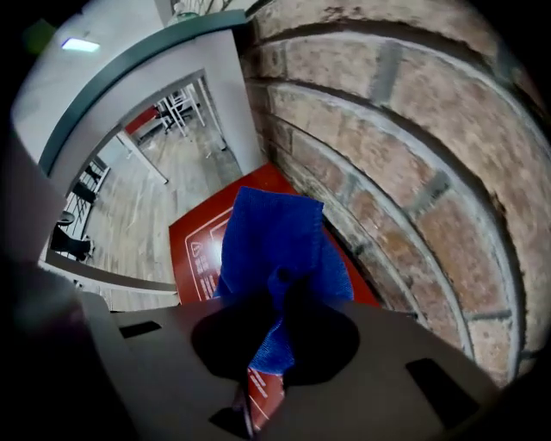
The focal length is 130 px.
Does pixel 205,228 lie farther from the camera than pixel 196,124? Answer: no
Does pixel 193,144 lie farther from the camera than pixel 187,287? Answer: yes
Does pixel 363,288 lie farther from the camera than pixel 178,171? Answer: no
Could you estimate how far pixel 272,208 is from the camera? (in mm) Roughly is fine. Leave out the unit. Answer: 110
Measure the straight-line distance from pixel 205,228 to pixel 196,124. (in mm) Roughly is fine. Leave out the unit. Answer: 2703
